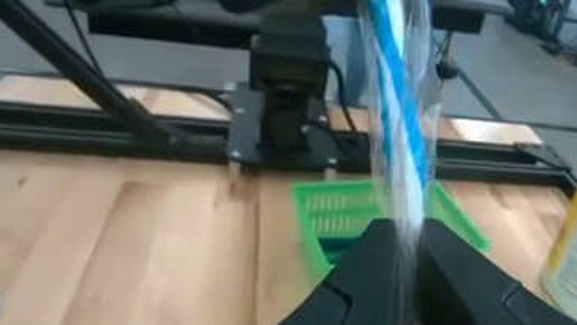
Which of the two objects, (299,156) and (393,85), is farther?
(299,156)

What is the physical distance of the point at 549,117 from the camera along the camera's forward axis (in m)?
2.985

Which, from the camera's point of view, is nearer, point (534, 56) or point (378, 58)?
point (378, 58)

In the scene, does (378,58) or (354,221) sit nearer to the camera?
(378,58)

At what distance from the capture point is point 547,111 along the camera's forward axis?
308.5 centimetres

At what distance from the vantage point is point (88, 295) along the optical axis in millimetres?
420

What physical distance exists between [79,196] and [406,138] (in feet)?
1.558

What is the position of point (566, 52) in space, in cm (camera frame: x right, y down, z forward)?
(230.9, -91.9, 400.8)

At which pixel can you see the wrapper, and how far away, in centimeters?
(400, 204), 10.5 centimeters

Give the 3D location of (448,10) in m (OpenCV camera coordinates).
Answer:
(0.284, -0.271, 0.887)

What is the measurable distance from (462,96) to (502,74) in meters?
0.671

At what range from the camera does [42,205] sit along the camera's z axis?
507mm

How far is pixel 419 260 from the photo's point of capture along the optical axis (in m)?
0.090

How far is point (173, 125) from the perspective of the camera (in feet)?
2.061

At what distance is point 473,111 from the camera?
2.973 m

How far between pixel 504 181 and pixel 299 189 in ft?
0.990

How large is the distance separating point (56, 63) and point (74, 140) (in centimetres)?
8.7

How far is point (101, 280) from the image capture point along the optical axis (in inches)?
17.07
